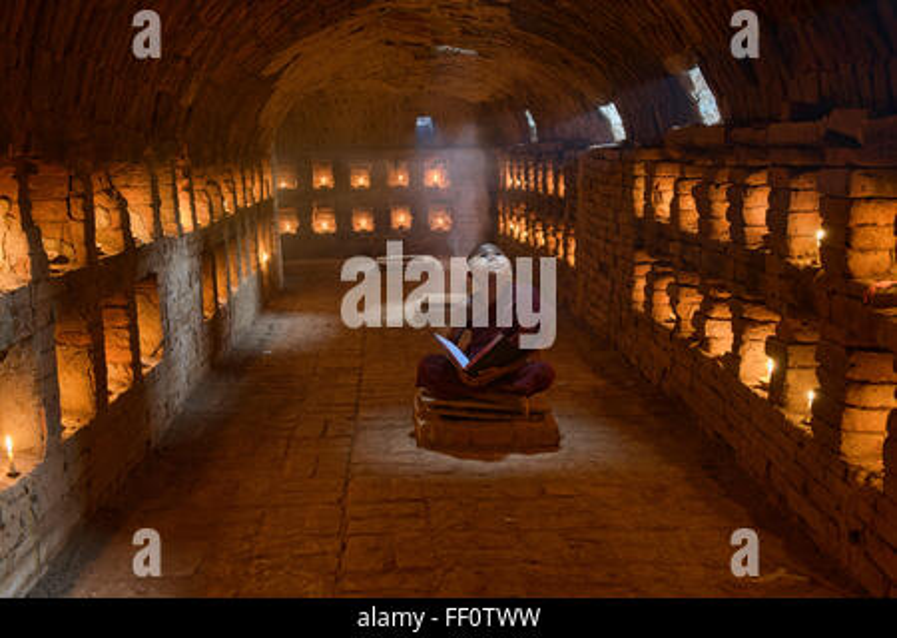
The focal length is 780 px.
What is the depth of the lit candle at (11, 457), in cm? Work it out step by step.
Edge pixels: (8, 435), (12, 478)
True size ≈ 29.3 cm
Size in pixels = √((12 - 8)² + (478 - 435)²) = 43 px
Depth = focal length · true size / size in pixels = 780 · 29.3 / 43 = 531.5 cm
